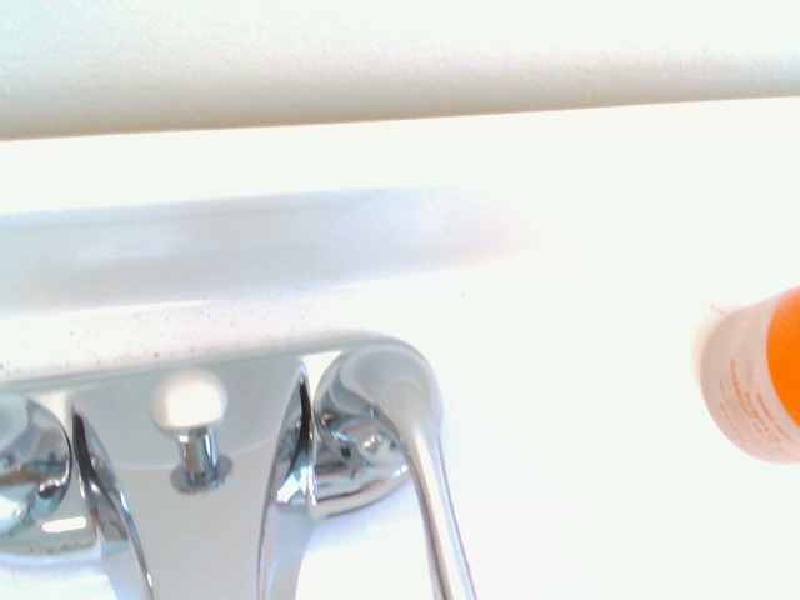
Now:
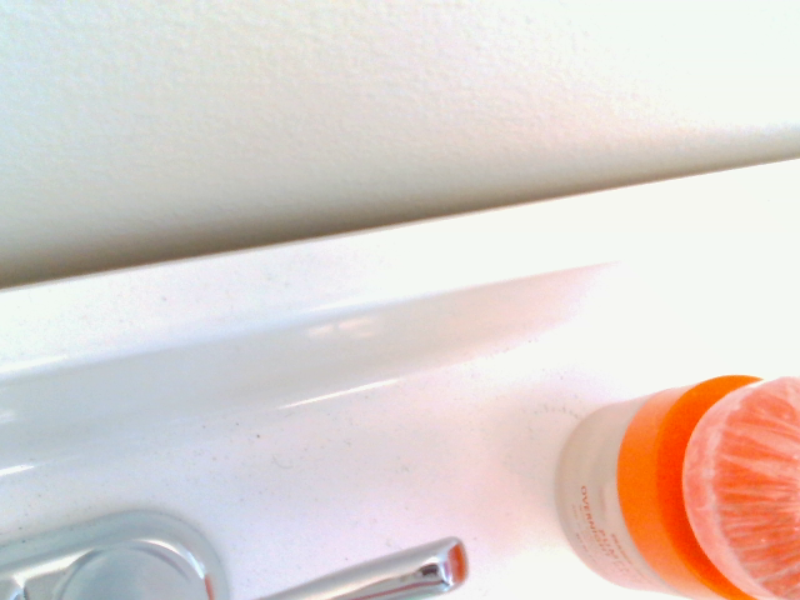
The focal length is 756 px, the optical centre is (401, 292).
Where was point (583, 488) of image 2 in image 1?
[731, 363]
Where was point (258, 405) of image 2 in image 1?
[465, 270]
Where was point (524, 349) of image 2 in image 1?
[682, 254]
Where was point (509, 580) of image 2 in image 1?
[658, 435]
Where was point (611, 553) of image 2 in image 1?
[753, 414]
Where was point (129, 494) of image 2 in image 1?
[367, 322]
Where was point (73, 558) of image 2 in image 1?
[336, 353]
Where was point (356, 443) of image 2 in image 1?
[540, 310]
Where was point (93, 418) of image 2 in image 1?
[348, 258]
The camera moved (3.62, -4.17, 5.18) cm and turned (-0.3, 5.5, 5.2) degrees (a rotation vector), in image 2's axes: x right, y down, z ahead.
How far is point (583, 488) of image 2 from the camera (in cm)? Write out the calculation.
In image 1: (731, 363)
Lens distortion: small
Without the rotation = (731, 363) rotated by (0.3, -5.5, -5.2) degrees = (652, 331)
Parallax in y = 331 - 488 = -157 px
Pixels from centre = 331 - 292 = 39 px
Depth = (focal length * move down - pixels from centre * move ahead) / parallax = (756 * (-4.17) - 39 * 5.18) / (-157) = (-3152.52 - 202.02) / (-157) = -3354.54 / (-157) = 21.4 cm
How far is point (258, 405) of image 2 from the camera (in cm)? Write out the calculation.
In image 1: (465, 270)
Lens distortion: small
Without the rotation = (465, 270) rotated by (0.3, -5.5, -5.2) degrees = (390, 264)
Parallax in y = 264 - 405 = -141 px
Pixels from centre = 264 - 292 = -28 px
Depth = (focal length * move down - pixels from centre * move ahead) / parallax = (756 * (-4.17) - (-28) * 5.18) / (-141) = (-3152.52 - (-145.04)) / (-141) = -3007.48 / (-141) = 21.3 cm
